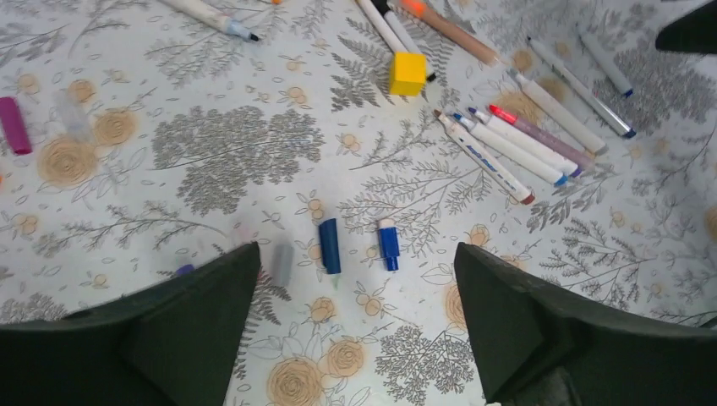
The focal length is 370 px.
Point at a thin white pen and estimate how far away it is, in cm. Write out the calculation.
Pixel: (516, 154)
Edge pixels: (453, 115), (564, 184)
Span in the image = √((564 − 453)² + (184 − 115)²) = 131 px
Real span ≈ 11.3 cm
Depth = focal length × real span / span in the image = 370 × 11.3 / 131 = 31.9 cm
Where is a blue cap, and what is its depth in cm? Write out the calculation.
Pixel: (327, 227)
Edge pixels: (326, 219), (332, 273)
Span in the image = √((332 − 326)² + (273 − 219)²) = 54 px
Real span ≈ 4.1 cm
Depth = focal length × real span / span in the image = 370 × 4.1 / 54 = 28.1 cm
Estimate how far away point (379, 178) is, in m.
0.300
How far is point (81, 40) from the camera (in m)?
0.287
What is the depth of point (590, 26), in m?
0.354
